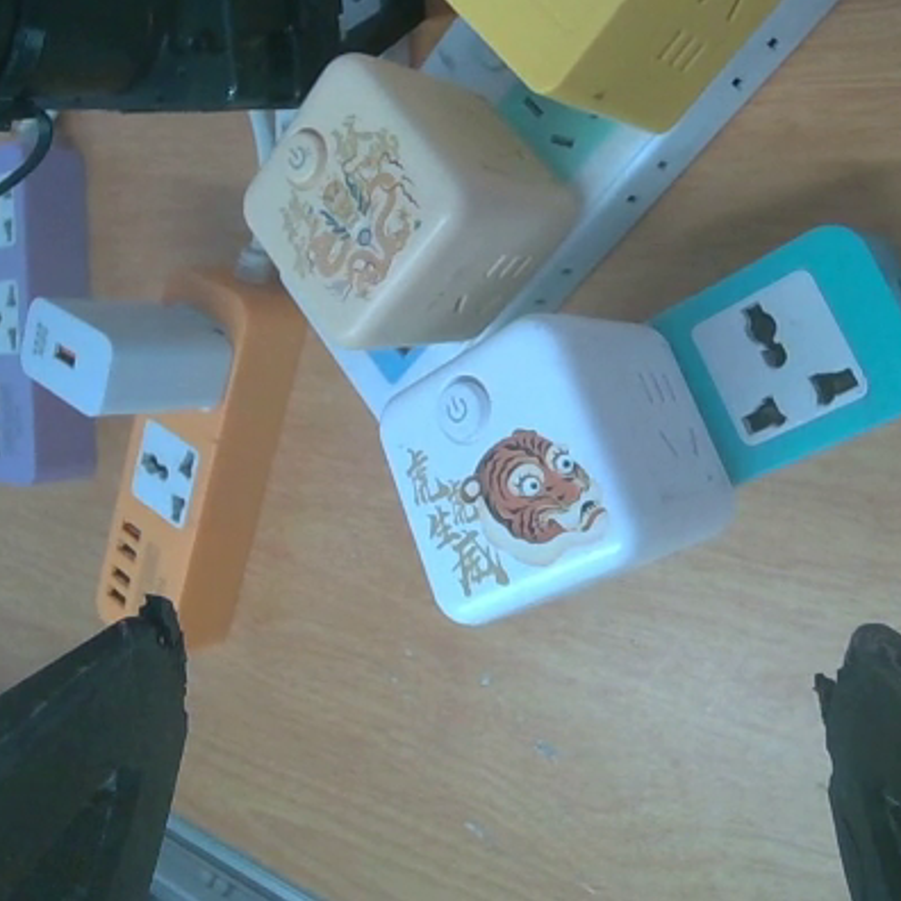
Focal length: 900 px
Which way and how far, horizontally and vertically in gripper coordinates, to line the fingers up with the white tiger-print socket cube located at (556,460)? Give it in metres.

The gripper should go 0.010 m to the right and 0.028 m down.

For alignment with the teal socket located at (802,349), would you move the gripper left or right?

The answer is right.

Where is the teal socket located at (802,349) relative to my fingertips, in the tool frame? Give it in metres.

Measured from the fingertips in the gripper's own frame, the teal socket located at (802,349) lies 0.071 m to the right, 0.021 m down and 0.124 m forward.

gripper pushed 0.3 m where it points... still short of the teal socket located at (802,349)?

nope

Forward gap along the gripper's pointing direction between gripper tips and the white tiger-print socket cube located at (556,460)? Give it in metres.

Close to 0.085 m.

